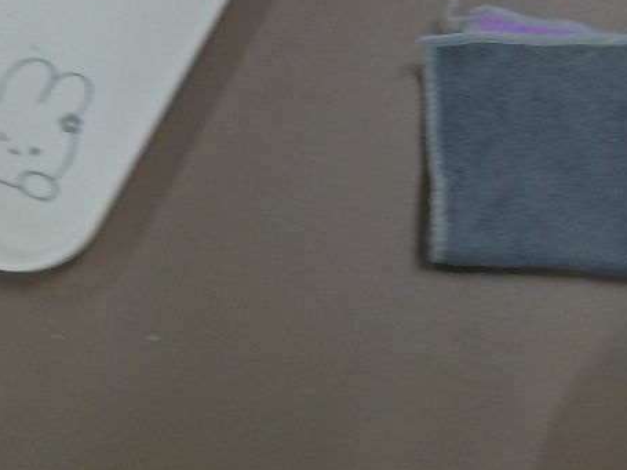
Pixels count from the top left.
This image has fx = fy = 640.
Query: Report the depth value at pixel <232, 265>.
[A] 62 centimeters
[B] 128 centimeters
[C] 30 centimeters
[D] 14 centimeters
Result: [C] 30 centimeters
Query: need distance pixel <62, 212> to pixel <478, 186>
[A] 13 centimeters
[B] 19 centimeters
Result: [B] 19 centimeters
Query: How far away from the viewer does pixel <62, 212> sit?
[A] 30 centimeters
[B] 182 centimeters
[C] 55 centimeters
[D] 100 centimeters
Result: [A] 30 centimeters
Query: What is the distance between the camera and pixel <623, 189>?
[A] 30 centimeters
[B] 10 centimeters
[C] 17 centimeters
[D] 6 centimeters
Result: [A] 30 centimeters
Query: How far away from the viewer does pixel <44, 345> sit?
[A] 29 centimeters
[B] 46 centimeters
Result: [A] 29 centimeters
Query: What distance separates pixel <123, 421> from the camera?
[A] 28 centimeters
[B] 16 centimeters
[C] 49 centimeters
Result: [A] 28 centimeters
